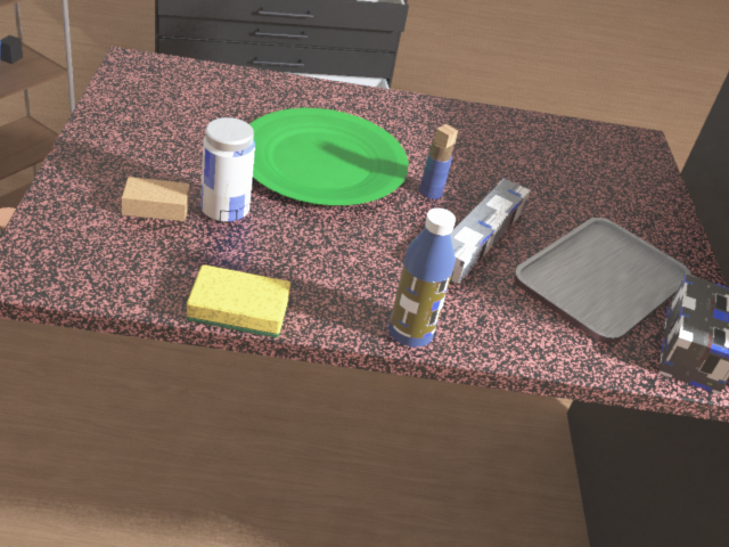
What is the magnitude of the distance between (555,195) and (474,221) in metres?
0.210

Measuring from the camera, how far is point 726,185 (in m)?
1.409

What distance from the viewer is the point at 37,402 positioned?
1.805 metres

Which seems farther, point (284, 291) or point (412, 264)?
point (284, 291)

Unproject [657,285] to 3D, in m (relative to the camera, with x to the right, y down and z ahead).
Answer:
(0.394, 0.016, 1.185)

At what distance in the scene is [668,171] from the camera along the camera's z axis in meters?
1.422

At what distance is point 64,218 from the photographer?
1.104 m

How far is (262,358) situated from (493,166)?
860 mm

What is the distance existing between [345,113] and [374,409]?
2.598 feet

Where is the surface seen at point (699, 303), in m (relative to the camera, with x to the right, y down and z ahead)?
(0.406, 0.037, 1.071)

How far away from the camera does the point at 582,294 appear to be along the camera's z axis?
3.759 feet

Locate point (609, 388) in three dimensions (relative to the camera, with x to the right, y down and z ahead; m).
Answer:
(0.287, 0.134, 1.029)

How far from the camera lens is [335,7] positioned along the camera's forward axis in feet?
8.630

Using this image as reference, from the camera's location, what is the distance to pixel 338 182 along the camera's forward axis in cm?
125.0

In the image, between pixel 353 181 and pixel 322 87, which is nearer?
pixel 353 181

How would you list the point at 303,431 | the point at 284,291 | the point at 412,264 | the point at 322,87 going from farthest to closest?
the point at 303,431 > the point at 322,87 > the point at 284,291 > the point at 412,264

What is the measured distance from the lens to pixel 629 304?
1.145 m

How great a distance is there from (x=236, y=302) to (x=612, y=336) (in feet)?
1.513

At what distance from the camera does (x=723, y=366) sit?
102.2cm

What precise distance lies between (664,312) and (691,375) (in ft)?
0.410

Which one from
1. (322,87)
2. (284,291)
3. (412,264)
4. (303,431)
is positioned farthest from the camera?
(303,431)

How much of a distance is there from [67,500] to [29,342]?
437 millimetres

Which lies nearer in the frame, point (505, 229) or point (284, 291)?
point (284, 291)
